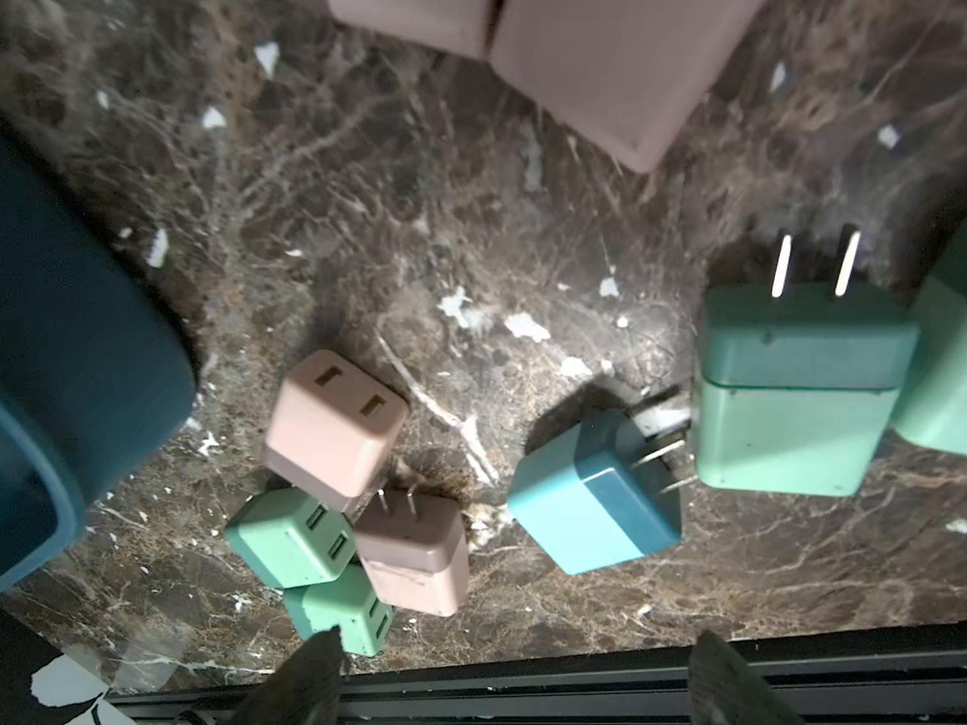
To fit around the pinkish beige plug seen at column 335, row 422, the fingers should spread 4 cm.
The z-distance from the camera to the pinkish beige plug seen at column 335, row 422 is 15 cm.
